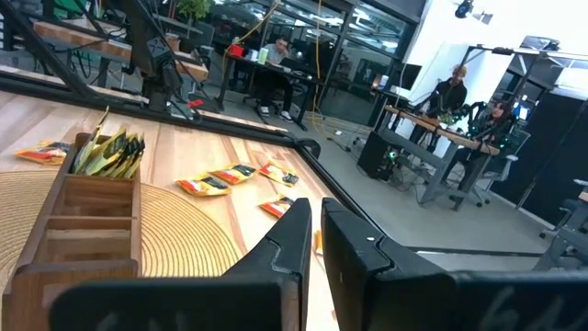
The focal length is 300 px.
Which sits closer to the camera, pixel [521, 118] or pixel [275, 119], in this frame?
pixel [521, 118]
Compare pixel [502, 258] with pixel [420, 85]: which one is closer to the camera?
pixel [502, 258]
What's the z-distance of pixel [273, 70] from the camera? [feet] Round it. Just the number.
13
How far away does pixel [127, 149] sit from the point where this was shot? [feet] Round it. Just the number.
1
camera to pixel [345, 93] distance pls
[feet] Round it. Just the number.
16
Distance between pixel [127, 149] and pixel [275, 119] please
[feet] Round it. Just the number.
14
